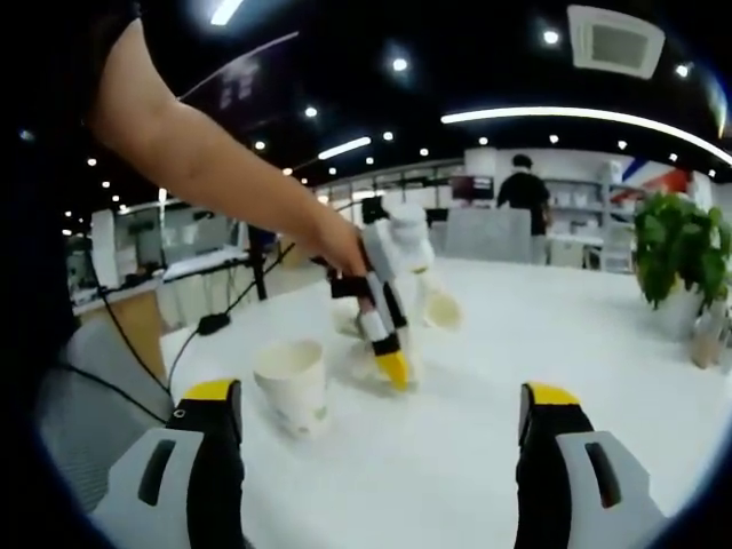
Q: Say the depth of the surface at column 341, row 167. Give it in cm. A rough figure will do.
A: 561cm
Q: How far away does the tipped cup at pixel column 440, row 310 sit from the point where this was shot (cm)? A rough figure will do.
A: 45cm
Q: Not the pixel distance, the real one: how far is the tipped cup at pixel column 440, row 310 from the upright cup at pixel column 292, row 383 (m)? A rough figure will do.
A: 0.33m
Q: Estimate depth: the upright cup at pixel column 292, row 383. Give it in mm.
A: 178mm
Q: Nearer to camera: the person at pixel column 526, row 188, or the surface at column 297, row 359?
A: the surface at column 297, row 359
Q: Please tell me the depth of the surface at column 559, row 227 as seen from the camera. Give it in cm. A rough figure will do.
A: 373cm
